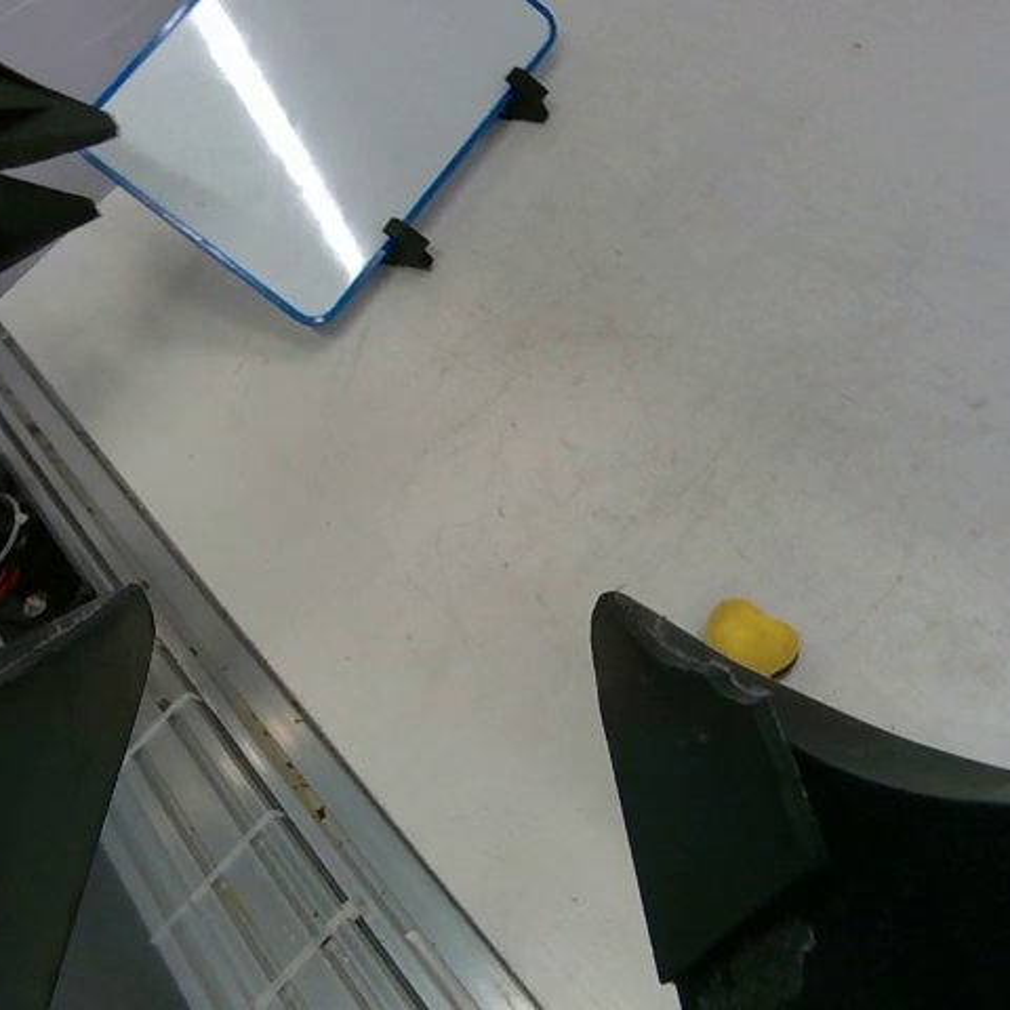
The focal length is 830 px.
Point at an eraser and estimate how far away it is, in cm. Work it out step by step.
Position in the image: (750, 636)
Endpoints: (710, 613), (795, 662)
Size in pixels = sqrt((795 - 710)**2 + (662 - 613)**2) = 98 px
Physical size ~ 4.1 cm
Depth = focal length * physical size / size in pixels = 830 * 4.1 / 98 = 34.7 cm
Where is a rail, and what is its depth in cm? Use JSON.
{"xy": [257, 737], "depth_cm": 46.6}
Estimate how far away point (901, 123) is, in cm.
47.7
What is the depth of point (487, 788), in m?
0.401
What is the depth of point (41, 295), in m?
0.751
